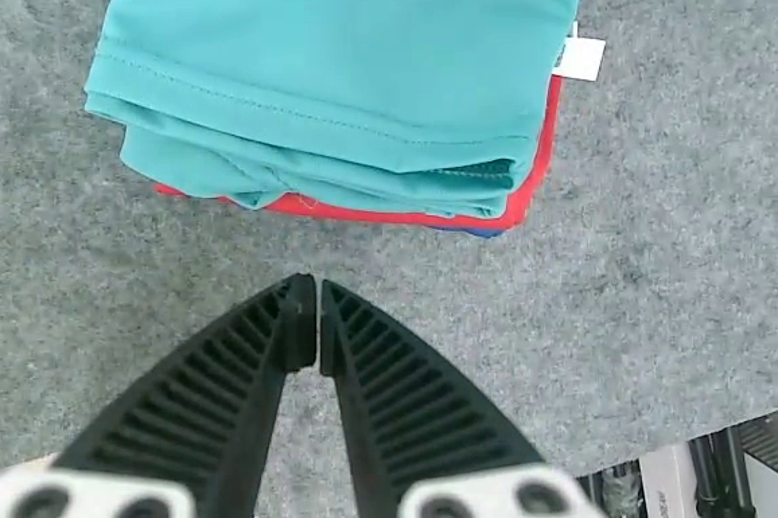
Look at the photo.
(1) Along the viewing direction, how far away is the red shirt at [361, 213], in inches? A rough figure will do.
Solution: Looks like 9 inches.
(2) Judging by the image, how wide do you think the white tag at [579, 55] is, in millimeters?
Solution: Approximately 12 millimeters.
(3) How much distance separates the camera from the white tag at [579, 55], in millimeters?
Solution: The camera is 193 millimeters from the white tag at [579, 55].
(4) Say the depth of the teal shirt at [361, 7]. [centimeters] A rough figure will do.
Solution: 19 centimeters from the camera.
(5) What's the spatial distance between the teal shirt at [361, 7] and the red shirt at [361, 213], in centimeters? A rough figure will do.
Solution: Best guess: 8 centimeters.
